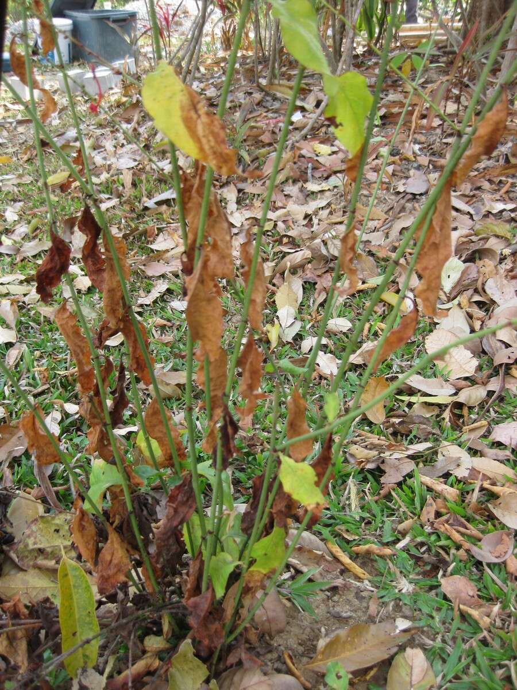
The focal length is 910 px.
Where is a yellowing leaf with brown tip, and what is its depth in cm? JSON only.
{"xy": [186, 120], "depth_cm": 88.6}
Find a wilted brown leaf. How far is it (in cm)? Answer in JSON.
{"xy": [434, 252], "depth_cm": 102.0}
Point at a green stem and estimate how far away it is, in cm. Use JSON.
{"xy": [261, 229], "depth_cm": 100.4}
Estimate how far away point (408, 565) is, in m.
1.526
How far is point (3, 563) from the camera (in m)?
1.487
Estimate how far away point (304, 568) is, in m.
1.510
